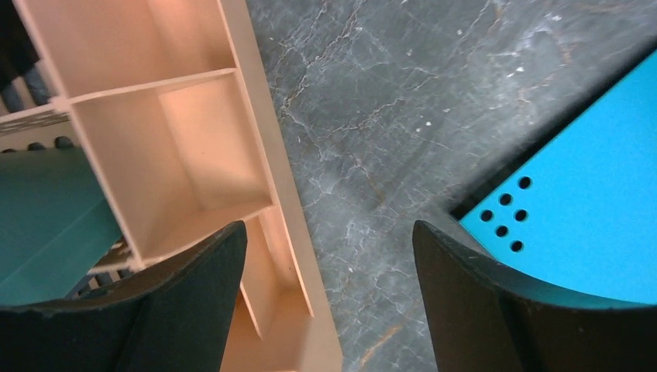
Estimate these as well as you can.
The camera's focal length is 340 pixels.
Determine if the organizer located at <151, 62> is positioned left of the end effector. Answer yes or no.
Answer:
yes
am i left of the green folder
Answer yes or no.
Answer:
no
Along the approach vector, what's the offset from the TCP to the organizer located at <151, 62>, in cm?
Answer:
10.3
What depth does the camera see the green folder at, in cm?
Answer:
14.8
